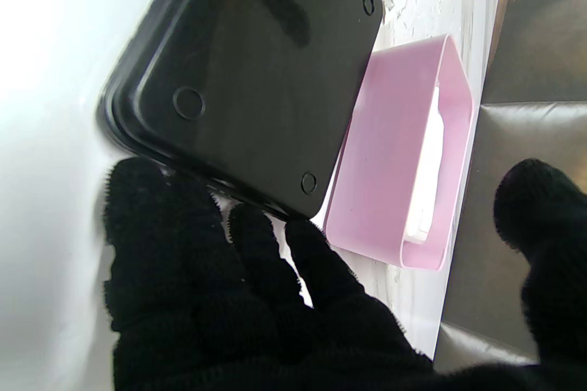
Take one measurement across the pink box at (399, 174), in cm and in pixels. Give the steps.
True size ~ 15.6 cm
Opposite edges: (381, 261), (429, 38)
Size in the image = sqrt((429 - 381)**2 + (261 - 38)**2) = 228 px
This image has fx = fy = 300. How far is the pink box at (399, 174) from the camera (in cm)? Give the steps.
Distance from the camera = focal length * true size / size in the image = 300 * 15.6 / 228 = 20.5 cm
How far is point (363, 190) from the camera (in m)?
0.21
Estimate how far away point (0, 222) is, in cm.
9.4
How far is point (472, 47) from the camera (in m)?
0.48
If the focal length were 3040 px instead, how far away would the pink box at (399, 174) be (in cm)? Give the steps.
Distance from the camera = focal length * true size / size in the image = 3040 * 15.6 / 228 = 208.0 cm
